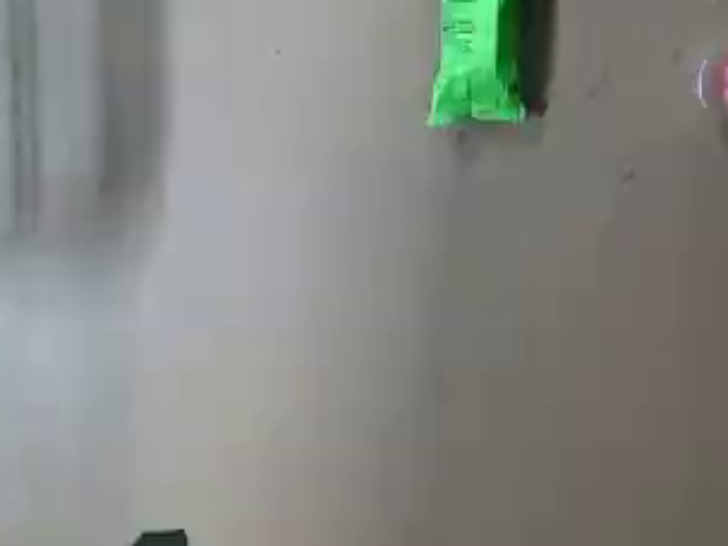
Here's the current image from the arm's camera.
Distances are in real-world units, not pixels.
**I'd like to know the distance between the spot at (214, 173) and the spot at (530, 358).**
About 22.6 centimeters.

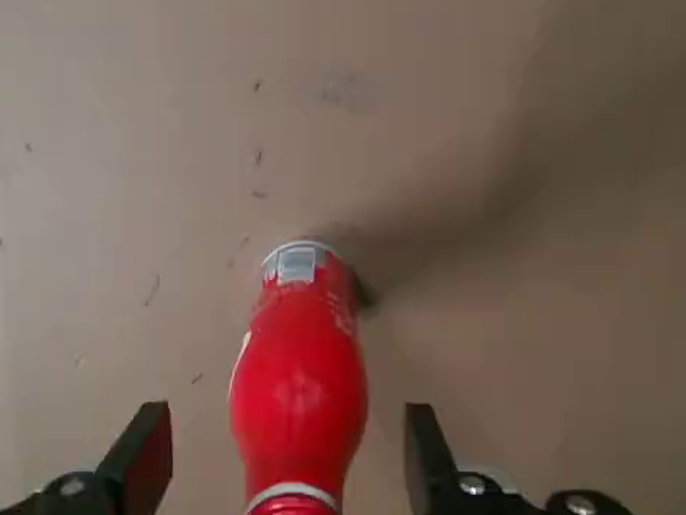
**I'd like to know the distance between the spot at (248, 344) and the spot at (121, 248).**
About 12.3 centimeters.

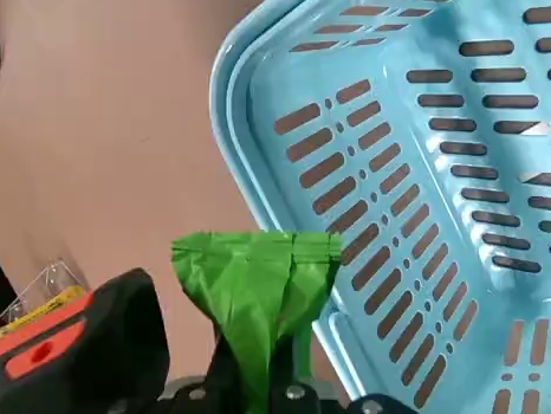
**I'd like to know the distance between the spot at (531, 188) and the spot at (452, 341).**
About 13.2 centimeters.

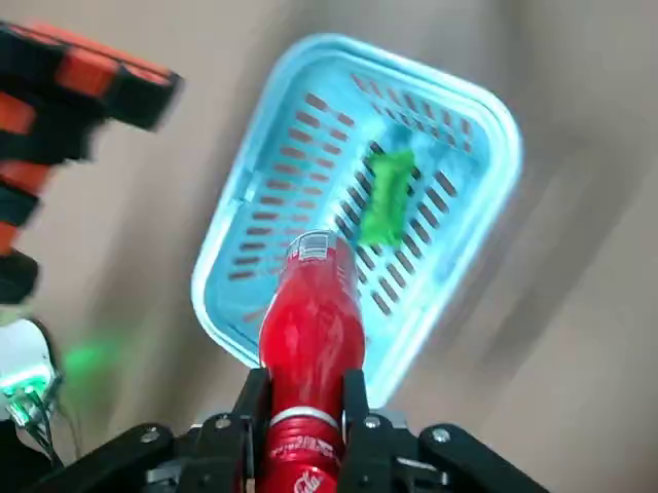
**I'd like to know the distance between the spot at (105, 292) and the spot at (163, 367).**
About 18.7 centimeters.

